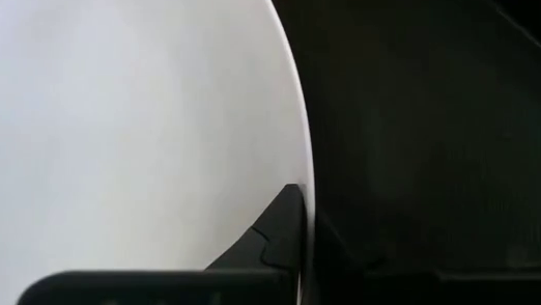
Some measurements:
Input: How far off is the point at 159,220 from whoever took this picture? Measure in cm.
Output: approx. 15.2 centimetres
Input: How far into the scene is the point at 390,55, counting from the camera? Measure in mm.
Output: approx. 138 millimetres
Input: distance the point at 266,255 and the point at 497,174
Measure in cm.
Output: approx. 10.2 centimetres
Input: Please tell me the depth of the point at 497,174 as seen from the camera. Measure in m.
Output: approx. 0.120 metres
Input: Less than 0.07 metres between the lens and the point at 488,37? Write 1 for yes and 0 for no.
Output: 0
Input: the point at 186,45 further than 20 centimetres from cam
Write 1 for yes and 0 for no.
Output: 0
